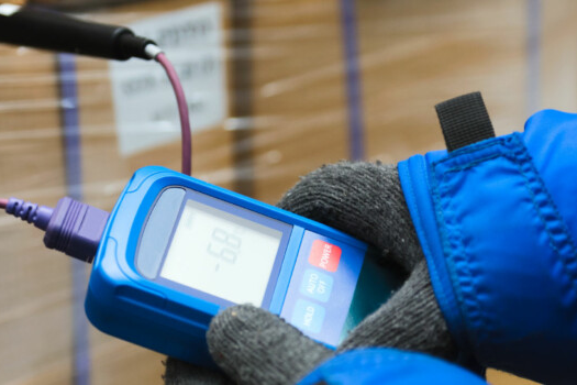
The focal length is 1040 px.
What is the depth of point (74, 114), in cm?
57.5
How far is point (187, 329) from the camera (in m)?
0.414
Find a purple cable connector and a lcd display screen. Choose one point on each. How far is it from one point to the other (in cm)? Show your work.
Purple cable connector: pixel (64, 226), depth ≈ 43.4 cm
Lcd display screen: pixel (221, 253), depth ≈ 45.0 cm
Offset across the image ≈ 6.5 cm
Depth offset = 45.0 − 43.4 = 1.6 cm
Straight-line distance = √(offset across the image² + depth offset²) = √(6.5² + 1.6²) = 6.7 cm
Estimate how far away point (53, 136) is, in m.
0.563
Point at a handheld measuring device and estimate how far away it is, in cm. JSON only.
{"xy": [222, 266], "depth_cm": 44.6}
